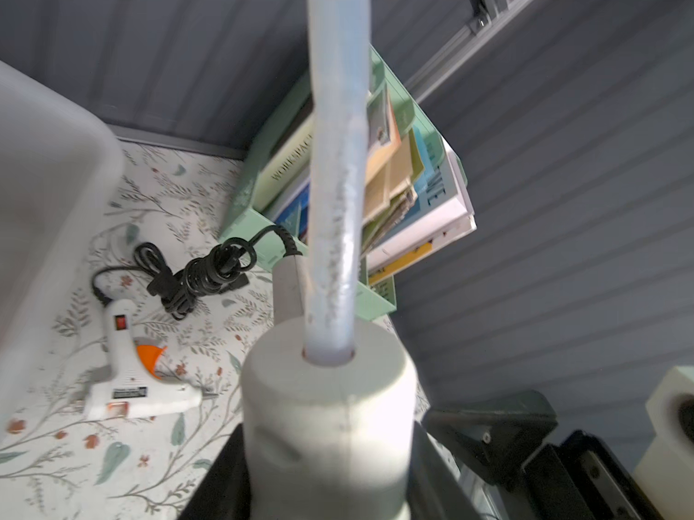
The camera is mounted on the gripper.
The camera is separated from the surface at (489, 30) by 60.3 centimetres.
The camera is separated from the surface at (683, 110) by 49.6 centimetres.
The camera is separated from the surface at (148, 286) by 34.6 centimetres.
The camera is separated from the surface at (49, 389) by 25.1 centimetres.
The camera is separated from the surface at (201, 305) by 38.8 centimetres.
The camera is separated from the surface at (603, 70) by 53.9 centimetres.
